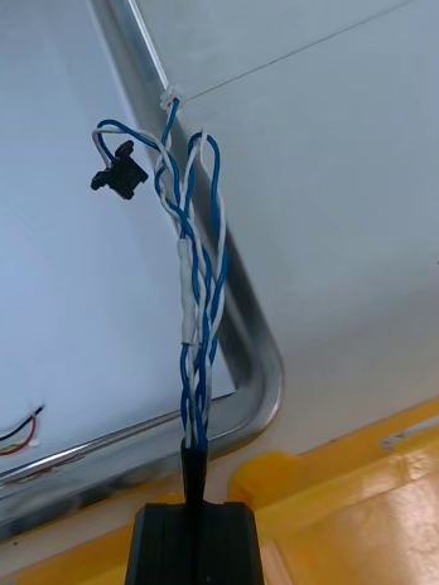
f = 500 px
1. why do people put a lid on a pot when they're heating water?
it traps heat and steam, so the water boils faster and uses less energy.
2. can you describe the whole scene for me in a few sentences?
a bunch of blue and white twisted wires stretches up from a black gripper at the bottom, with a black connector and a whitish one near the far end. behind it is a metal tray with a pale flat surface inside, and the ends of a few thin red and black wires show at the left. the tray rests on a pale surface, and there's something glossy yellow-orange along the bottom right.
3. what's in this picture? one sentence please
a bundle of twisted blue and white wires with connectors hangs over the edge of a shiny metal tray, with a black gripper at the bottom.
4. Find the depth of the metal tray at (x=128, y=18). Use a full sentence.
Measured from the camera, the metal tray at (x=128, y=18) is 10.4 inches away.
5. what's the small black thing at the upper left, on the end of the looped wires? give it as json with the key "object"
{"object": "black plastic connector"}
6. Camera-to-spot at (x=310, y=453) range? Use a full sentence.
The distance from the camera to the spot at (x=310, y=453) is 11.5 inches.
